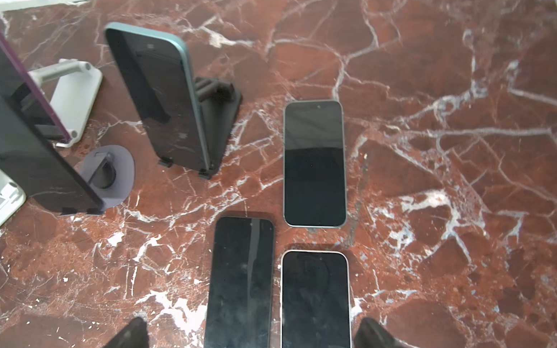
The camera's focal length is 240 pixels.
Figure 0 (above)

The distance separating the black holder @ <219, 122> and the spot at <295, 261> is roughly 0.188 meters.
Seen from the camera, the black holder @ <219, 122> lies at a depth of 0.315 meters.
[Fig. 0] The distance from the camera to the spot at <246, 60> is 0.349 meters.
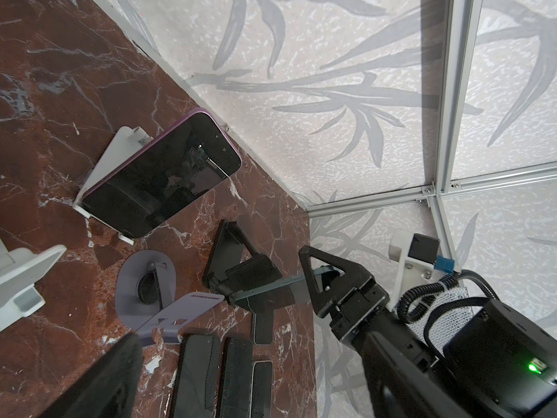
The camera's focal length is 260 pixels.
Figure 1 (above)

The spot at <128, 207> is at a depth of 0.238 meters.
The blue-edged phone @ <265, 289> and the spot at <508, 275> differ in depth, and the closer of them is the blue-edged phone @ <265, 289>.
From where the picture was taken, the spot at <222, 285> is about 0.384 meters away.
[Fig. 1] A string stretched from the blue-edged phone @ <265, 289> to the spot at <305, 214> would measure 0.498 meters.
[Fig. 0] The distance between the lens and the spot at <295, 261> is 0.269 meters.
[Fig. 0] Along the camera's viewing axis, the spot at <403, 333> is 0.260 meters out.
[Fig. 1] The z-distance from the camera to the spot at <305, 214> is 0.856 meters.
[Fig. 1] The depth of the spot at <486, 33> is 0.398 meters.
